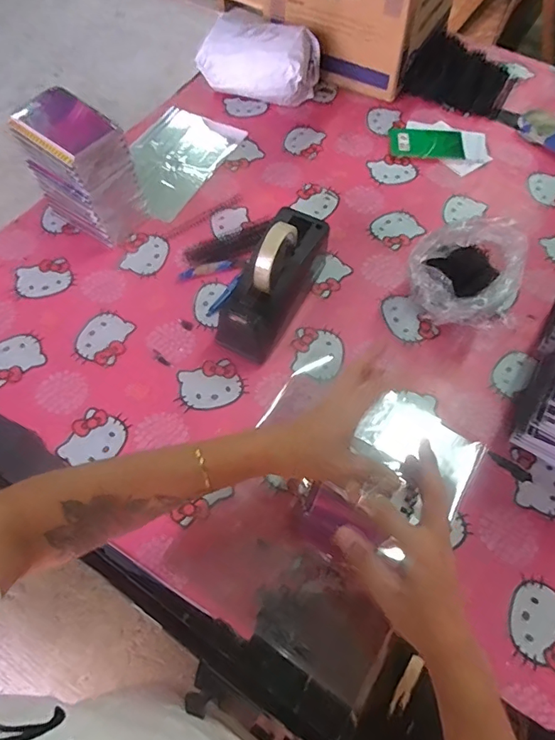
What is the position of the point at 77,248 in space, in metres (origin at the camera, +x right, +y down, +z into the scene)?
(-0.317, -0.192, 0.762)

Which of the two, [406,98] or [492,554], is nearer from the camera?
[492,554]

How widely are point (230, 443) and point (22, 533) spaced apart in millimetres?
173

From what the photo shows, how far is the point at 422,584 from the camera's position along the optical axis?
1.270 ft

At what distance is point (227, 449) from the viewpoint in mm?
425

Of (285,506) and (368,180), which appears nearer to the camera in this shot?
(285,506)

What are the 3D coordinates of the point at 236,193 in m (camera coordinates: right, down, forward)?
(-0.070, -0.302, 0.823)

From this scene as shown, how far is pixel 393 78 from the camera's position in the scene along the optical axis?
917 millimetres

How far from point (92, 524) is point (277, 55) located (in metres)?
0.85

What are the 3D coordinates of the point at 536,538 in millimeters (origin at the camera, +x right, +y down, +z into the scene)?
(303, 197, 562)

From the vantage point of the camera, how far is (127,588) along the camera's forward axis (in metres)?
0.52

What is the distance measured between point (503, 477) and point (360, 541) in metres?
0.28

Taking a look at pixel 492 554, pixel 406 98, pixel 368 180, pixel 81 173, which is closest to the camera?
pixel 492 554

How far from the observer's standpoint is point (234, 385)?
65.1 centimetres

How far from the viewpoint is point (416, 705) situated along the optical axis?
485mm

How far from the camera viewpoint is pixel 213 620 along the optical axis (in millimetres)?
519

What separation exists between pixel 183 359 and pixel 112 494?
0.30 m

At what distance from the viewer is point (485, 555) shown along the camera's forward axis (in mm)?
553

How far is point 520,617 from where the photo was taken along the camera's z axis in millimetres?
523

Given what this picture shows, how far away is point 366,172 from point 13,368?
26.04 inches

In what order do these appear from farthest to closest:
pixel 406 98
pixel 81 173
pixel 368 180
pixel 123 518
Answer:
pixel 406 98 → pixel 368 180 → pixel 81 173 → pixel 123 518

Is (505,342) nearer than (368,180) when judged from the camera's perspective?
Yes

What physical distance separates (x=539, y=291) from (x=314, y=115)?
21.49 inches
